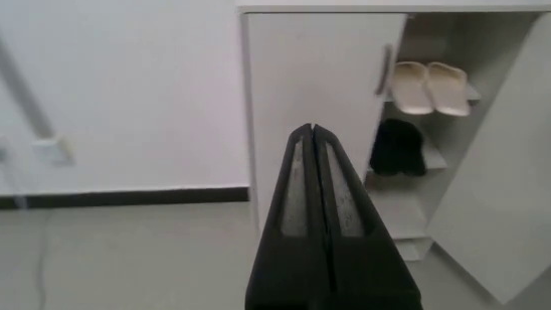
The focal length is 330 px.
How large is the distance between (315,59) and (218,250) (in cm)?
76.2

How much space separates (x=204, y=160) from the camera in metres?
1.08

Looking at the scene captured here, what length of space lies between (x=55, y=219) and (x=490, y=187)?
1.33 meters

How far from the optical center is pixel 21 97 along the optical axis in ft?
2.86

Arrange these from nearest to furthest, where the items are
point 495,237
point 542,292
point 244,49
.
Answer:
point 244,49 → point 495,237 → point 542,292

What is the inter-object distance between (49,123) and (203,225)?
0.56 meters

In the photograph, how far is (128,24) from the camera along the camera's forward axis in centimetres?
76.7

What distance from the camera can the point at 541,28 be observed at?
530mm

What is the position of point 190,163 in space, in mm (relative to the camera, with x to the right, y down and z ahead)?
(-278, 28, 1084)

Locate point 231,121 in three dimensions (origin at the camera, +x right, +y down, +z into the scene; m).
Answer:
(-0.128, -0.100, 0.974)

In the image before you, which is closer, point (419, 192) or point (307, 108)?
point (307, 108)

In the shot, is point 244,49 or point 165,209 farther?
point 165,209

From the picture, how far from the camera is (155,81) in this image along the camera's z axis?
87.0 centimetres

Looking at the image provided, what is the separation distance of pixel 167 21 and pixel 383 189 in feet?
2.64

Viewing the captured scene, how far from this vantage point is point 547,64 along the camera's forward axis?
54.3cm

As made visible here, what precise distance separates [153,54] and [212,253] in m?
0.63

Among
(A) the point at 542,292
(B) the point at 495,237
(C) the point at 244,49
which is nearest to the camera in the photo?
(C) the point at 244,49

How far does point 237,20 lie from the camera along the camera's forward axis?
47.5 centimetres

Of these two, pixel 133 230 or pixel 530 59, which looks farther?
pixel 133 230

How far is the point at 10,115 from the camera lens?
36.36 inches

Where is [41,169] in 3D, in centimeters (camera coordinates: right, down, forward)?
(-75.4, 4.7, 107.2)

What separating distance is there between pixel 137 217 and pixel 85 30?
2.114 feet

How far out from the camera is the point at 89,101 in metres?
0.90
